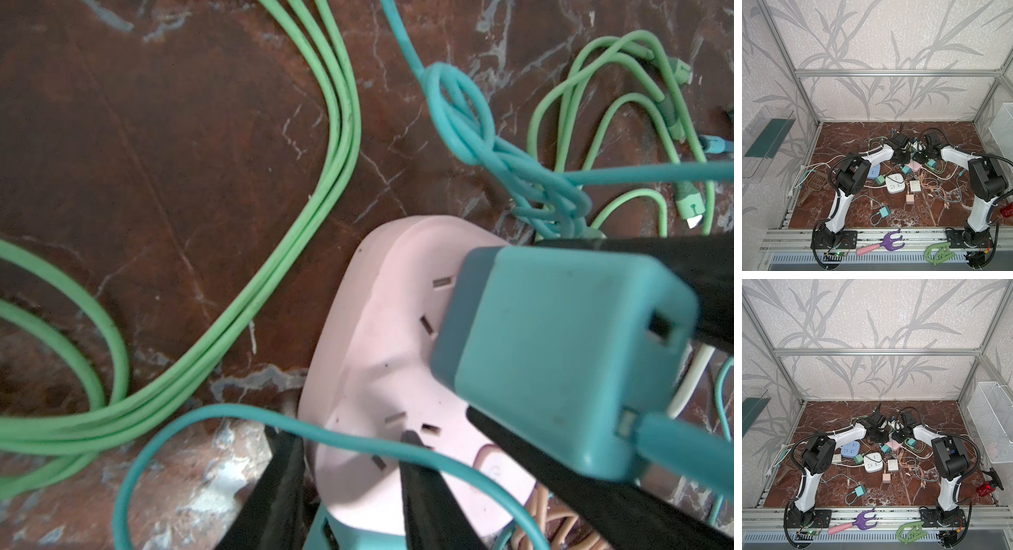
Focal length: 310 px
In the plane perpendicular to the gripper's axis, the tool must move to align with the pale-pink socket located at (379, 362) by 0.9 cm to the right and 2.5 cm up.
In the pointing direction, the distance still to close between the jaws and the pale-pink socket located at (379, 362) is 0.9 cm.
